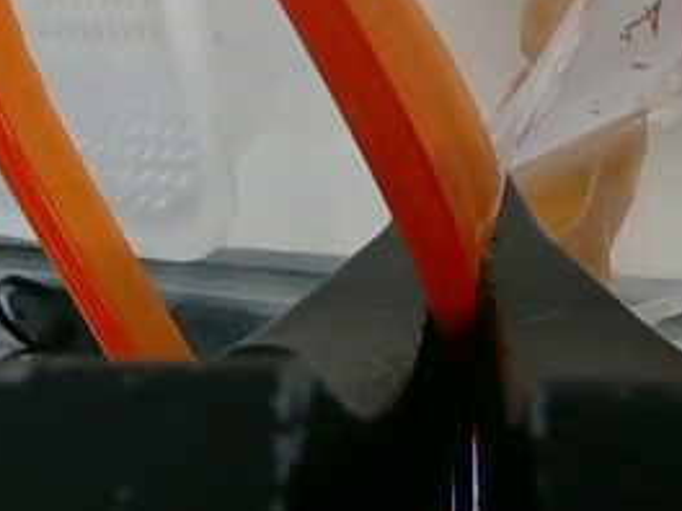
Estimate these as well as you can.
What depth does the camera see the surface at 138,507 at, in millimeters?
34 millimeters
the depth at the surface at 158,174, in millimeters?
396 millimeters
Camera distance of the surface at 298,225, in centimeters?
49.4 centimeters
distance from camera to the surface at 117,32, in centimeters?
48.7 centimeters
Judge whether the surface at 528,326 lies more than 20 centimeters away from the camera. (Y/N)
N
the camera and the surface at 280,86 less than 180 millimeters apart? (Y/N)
N
